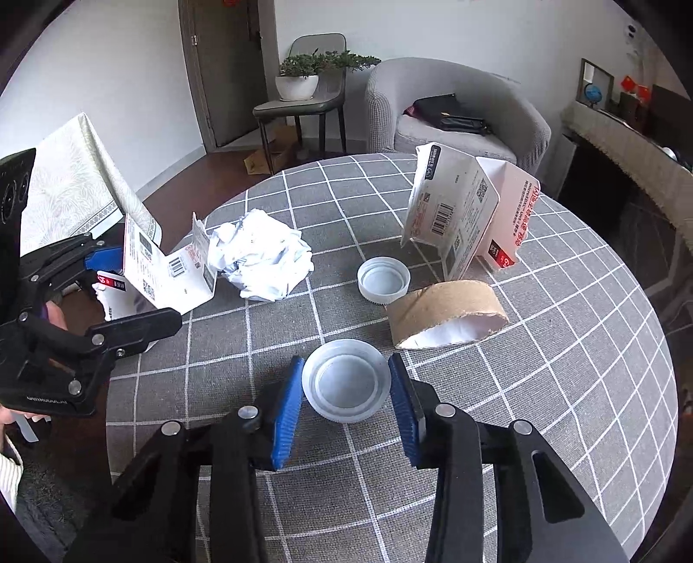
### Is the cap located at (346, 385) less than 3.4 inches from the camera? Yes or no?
no

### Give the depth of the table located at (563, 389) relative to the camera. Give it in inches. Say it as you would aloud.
four inches

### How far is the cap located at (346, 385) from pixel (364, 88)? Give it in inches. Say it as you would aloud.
sixty-two inches

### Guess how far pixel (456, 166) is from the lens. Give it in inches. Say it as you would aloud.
five inches

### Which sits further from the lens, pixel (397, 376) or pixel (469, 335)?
pixel (469, 335)

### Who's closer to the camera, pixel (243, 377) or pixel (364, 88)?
pixel (243, 377)

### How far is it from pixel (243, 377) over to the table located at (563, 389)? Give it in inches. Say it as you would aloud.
seven inches

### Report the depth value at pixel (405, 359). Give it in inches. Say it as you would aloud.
five inches

